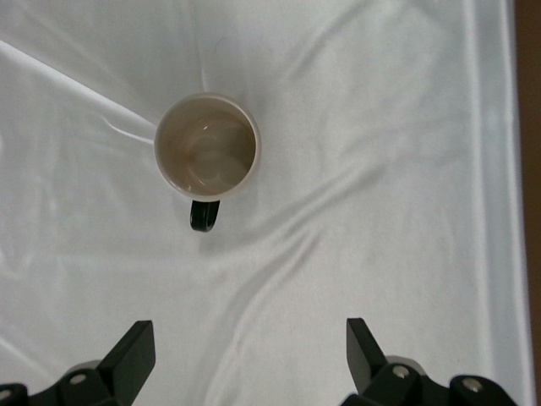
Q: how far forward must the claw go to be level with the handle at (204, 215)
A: 162 millimetres
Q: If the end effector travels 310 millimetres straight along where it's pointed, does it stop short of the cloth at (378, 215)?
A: No
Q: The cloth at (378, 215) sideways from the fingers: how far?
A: 132 millimetres right
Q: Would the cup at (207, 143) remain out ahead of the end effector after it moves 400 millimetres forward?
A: No
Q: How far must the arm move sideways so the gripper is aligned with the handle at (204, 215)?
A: 55 millimetres left
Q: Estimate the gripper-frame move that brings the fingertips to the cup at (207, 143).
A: 59 millimetres left, 103 millimetres up and 213 millimetres forward
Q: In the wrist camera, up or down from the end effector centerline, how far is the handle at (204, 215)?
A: 31 millimetres up
